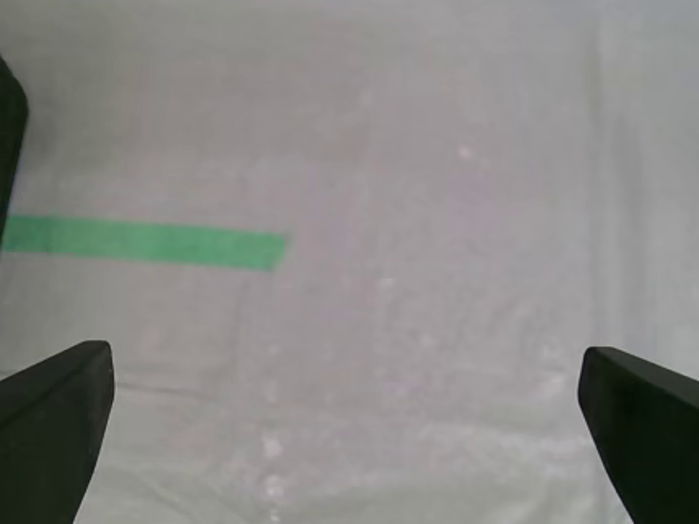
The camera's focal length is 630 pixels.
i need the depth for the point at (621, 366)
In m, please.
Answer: 0.100
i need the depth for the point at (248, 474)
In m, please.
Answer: 0.295
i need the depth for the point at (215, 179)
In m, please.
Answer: 0.316
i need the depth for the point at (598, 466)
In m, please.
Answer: 0.319
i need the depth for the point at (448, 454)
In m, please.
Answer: 0.310
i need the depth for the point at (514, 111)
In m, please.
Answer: 0.343
